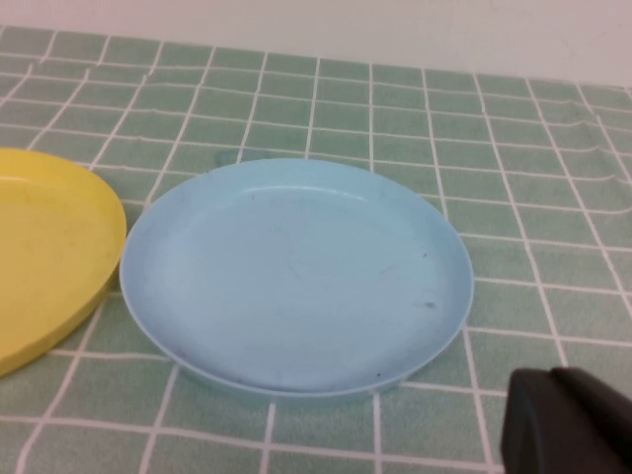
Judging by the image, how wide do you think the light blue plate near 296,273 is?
about 190 millimetres
